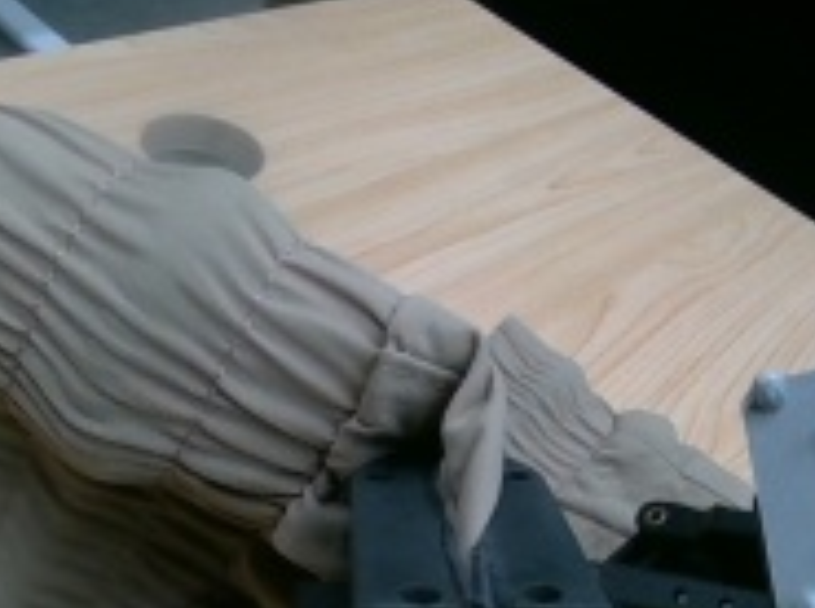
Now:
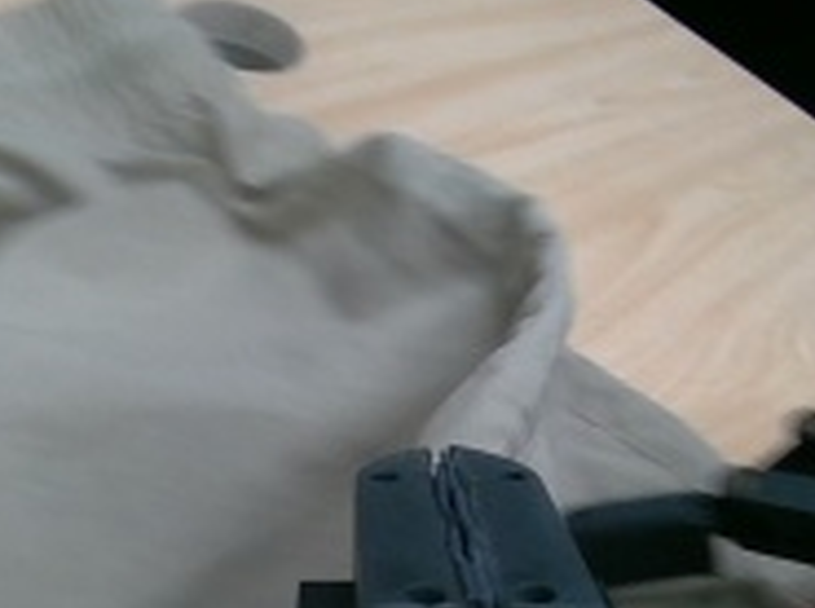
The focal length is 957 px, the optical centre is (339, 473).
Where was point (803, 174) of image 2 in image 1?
[751, 243]
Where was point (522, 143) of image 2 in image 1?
[475, 234]
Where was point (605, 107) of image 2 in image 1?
[556, 192]
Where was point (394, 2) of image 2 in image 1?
[349, 103]
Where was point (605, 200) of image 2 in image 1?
[558, 285]
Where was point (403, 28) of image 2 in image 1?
[358, 128]
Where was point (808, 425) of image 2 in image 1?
moved
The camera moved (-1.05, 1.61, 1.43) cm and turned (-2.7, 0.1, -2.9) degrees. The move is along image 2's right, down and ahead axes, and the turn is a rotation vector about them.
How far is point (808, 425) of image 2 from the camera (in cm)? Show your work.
In image 1: it moved, so can't triangulate
Depth ≈ 21.9 cm
